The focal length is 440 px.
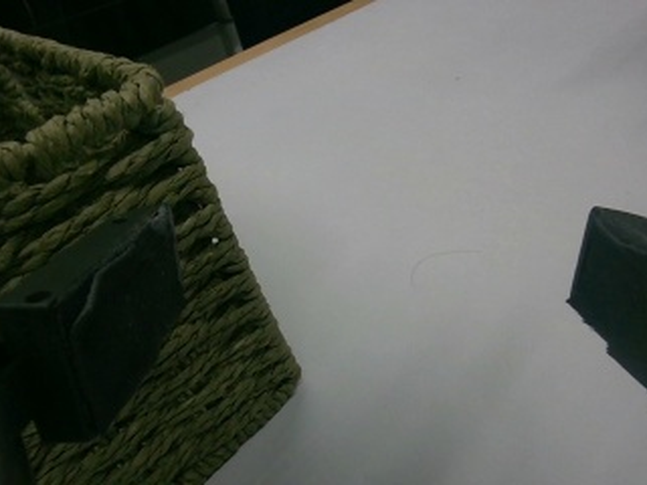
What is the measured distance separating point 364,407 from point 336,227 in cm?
10.2

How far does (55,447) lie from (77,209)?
0.185ft

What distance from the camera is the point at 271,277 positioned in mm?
213

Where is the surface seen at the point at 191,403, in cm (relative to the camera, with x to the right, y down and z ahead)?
(-3.8, 4.7, 12.9)

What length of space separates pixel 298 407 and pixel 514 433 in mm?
74

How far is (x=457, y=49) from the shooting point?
0.387 metres

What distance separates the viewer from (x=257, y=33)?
88.06 inches

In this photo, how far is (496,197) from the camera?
0.222 metres

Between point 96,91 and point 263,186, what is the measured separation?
161 mm

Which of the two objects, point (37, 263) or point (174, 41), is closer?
point (37, 263)

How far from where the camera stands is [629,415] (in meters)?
0.132

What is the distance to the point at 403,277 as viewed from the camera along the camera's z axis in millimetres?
195

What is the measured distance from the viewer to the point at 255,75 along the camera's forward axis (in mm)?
430

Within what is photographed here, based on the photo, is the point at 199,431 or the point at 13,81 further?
the point at 13,81

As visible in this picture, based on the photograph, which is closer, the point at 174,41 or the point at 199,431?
the point at 199,431

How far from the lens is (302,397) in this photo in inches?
6.39

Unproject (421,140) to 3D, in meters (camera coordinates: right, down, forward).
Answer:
(0.063, -0.066, 0.279)

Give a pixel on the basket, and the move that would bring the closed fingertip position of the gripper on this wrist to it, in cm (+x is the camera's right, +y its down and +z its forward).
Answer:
(221, 334), offset (-4.5, 2.0, 1.7)
